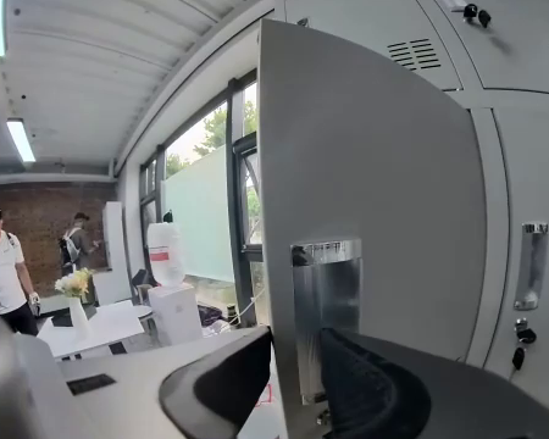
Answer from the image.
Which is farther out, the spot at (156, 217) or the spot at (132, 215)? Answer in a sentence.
Between the spot at (156, 217) and the spot at (132, 215), the one lying at greater depth is the spot at (132, 215).
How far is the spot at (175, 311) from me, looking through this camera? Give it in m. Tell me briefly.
The depth at the spot at (175, 311) is 1.20 m.
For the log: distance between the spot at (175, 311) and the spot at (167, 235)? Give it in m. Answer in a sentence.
The real-world distance between the spot at (175, 311) and the spot at (167, 235) is approximately 0.56 m.
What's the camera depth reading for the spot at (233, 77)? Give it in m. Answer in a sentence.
The spot at (233, 77) has a depth from the camera of 1.48 m.
